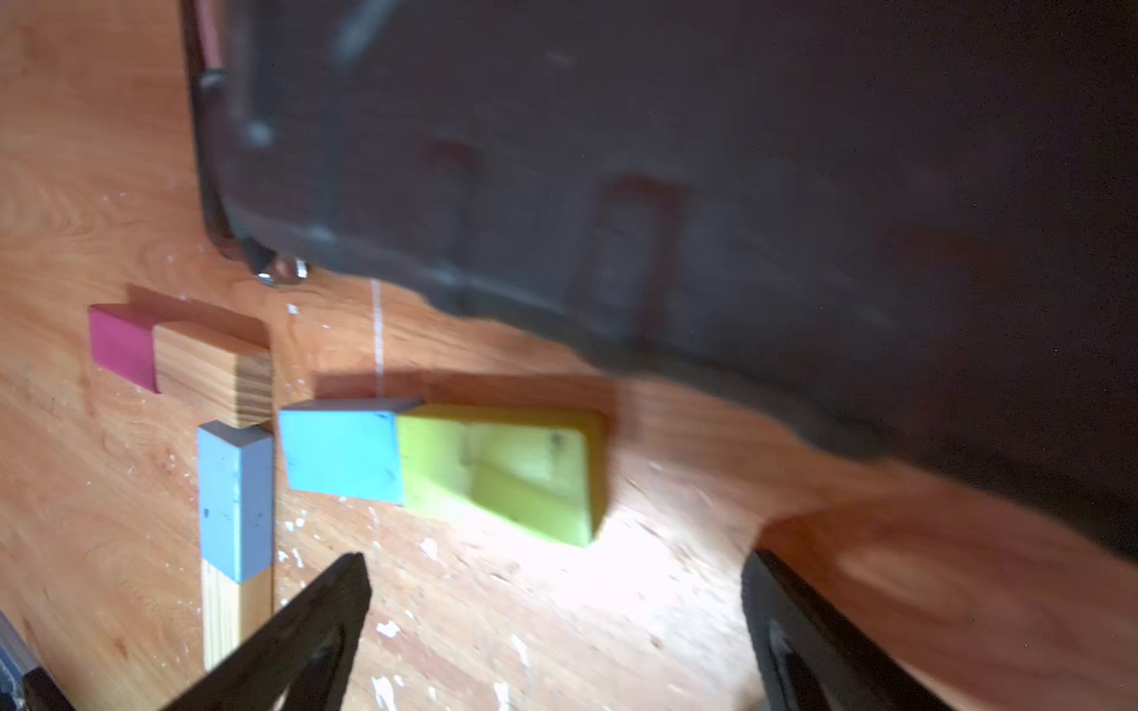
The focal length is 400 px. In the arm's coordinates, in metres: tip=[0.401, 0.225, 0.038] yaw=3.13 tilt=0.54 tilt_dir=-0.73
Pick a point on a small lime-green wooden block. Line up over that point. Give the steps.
Small lime-green wooden block: pixel (511, 465)
Going straight down, the gripper lands at: (571, 556)
Offset right in the image ≈ -0.018 m
Offset up in the image ≈ 0.020 m
Image right, in the arm's axes = (cos(yaw), sin(yaw)) = (cos(3.13), sin(3.13)) = (-1.000, 0.012)
Image up, in the arm's axes = (-sin(yaw), cos(yaw)) = (-0.012, -1.000)
Move = offset right * image right + offset up * image up = -0.018 * (-1.000, 0.012) + 0.020 * (-0.012, -1.000) = (0.018, -0.020) m
New position = tip + move = (0.401, 0.225) + (0.018, -0.020) = (0.419, 0.205) m
Length of the move = sqrt(0.018^2 + (-0.020)^2) = 0.027 m
Lined up before moving (within 0.02 m)? 0.027 >= 0.02, so no
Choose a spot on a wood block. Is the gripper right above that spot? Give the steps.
Wood block: pixel (215, 371)
Going straight down, the gripper lands at: (571, 556)
Offset right in the image ≈ -0.155 m
Offset up in the image ≈ 0.033 m
Image right, in the arm's axes = (cos(yaw), sin(yaw)) = (cos(3.13), sin(3.13)) = (-1.000, 0.012)
Image up, in the arm's axes = (-sin(yaw), cos(yaw)) = (-0.012, -1.000)
Move = offset right * image right + offset up * image up = -0.155 * (-1.000, 0.012) + 0.033 * (-0.012, -1.000) = (0.155, -0.035) m
New position = tip + move = (0.401, 0.225) + (0.155, -0.035) = (0.556, 0.190) m
Length of the move = sqrt(0.155^2 + (-0.035)^2) = 0.159 m
Lined up (within 0.02 m)? 0.159 >= 0.02, so no
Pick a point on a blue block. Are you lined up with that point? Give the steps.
Blue block: pixel (235, 452)
Going straight down, the gripper lands at: (571, 556)
Offset right in the image ≈ -0.149 m
Offset up in the image ≈ 0.002 m
Image right, in the arm's axes = (cos(yaw), sin(yaw)) = (cos(3.13), sin(3.13)) = (-1.000, 0.012)
Image up, in the arm's axes = (-sin(yaw), cos(yaw)) = (-0.012, -1.000)
Move = offset right * image right + offset up * image up = -0.149 * (-1.000, 0.012) + 0.002 * (-0.012, -1.000) = (0.149, -0.004) m
New position = tip + move = (0.401, 0.225) + (0.149, -0.004) = (0.550, 0.221) m
Length of the move = sqrt(0.149^2 + (-0.004)^2) = 0.149 m
Lined up (within 0.02 m)? 0.149 >= 0.02, so no
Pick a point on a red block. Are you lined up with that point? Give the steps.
Red block: pixel (120, 324)
Going straight down, the gripper lands at: (571, 556)
Offset right in the image ≈ -0.231 m
Offset up in the image ≈ 0.048 m
Image right, in the arm's axes = (cos(yaw), sin(yaw)) = (cos(3.13), sin(3.13)) = (-1.000, 0.012)
Image up, in the arm's axes = (-sin(yaw), cos(yaw)) = (-0.012, -1.000)
Move = offset right * image right + offset up * image up = -0.231 * (-1.000, 0.012) + 0.048 * (-0.012, -1.000) = (0.230, -0.051) m
New position = tip + move = (0.401, 0.225) + (0.230, -0.051) = (0.631, 0.174) m
Length of the move = sqrt(0.230^2 + (-0.051)^2) = 0.236 m
Lined up (within 0.02 m)? 0.236 >= 0.02, so no
